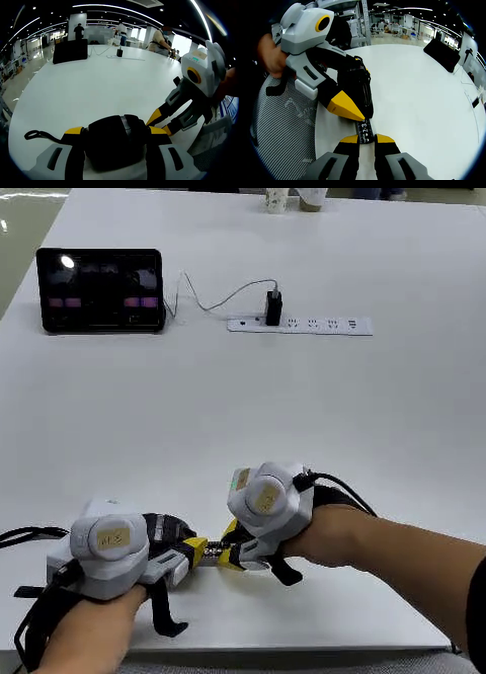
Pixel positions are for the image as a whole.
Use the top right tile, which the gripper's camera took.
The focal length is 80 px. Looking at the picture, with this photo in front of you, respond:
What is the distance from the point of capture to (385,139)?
0.081 metres

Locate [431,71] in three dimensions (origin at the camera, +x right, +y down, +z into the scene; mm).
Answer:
(236, -87, 212)

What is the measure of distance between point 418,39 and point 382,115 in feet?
16.949

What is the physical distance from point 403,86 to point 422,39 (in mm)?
5468

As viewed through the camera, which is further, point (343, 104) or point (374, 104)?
point (374, 104)

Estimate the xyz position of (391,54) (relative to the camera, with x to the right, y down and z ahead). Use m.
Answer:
(0.101, -0.168, 0.288)

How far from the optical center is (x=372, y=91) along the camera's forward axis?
0.182 m

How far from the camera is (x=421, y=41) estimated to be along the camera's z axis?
9.439ft

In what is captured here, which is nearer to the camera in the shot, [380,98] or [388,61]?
[380,98]

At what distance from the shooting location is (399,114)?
0.143 m

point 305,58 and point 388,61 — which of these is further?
point 388,61

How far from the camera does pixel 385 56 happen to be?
0.277m

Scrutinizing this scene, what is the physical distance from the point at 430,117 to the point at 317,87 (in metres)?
0.209

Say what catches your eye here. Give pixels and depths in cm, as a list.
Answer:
- case (355, 88): 10.6 cm

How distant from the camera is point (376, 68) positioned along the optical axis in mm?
234

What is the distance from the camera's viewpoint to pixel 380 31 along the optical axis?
324.4 cm

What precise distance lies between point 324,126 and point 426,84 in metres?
0.278

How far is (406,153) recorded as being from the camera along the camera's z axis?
0.047 metres
